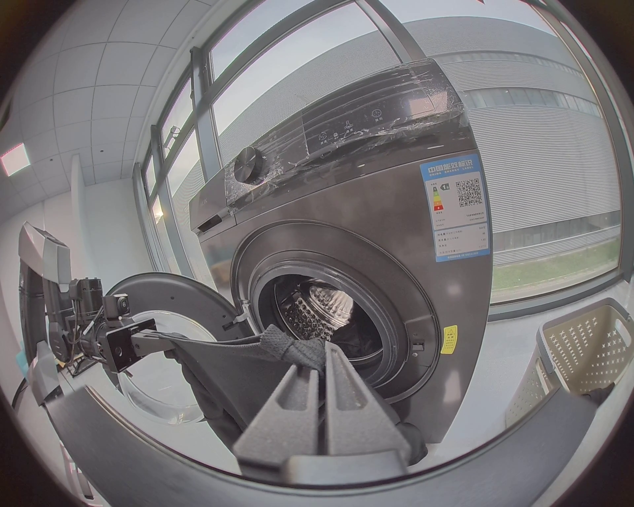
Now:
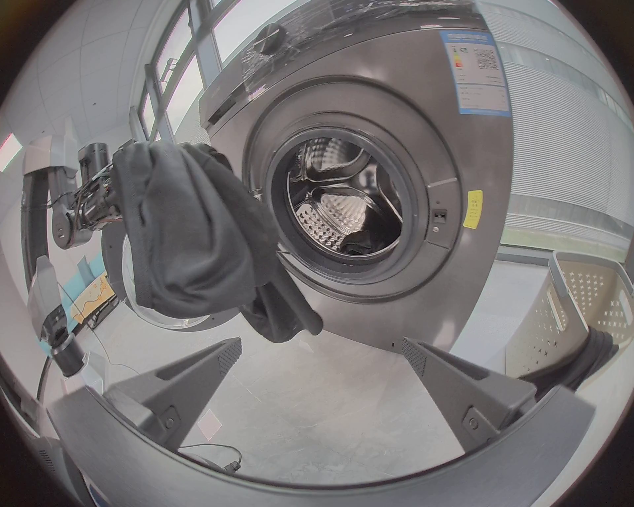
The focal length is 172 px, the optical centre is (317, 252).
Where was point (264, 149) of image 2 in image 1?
[249, 269]
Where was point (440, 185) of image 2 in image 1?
[417, 321]
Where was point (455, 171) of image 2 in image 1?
[431, 309]
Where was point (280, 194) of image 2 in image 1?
[267, 301]
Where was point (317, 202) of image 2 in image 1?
[306, 294]
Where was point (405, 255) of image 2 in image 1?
[388, 372]
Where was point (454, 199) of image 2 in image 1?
[431, 331]
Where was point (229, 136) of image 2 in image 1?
[217, 249]
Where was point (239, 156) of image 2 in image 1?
[227, 269]
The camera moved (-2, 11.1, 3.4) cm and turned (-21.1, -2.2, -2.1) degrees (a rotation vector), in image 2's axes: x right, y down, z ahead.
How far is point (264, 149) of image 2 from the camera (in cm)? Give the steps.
Same point in image 1: (249, 269)
Lens distortion: too large to triangulate
Depth ≈ 30.5 cm
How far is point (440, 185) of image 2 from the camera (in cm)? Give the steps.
Same point in image 1: (417, 321)
Lens distortion: too large to triangulate
Depth ≈ 19.2 cm
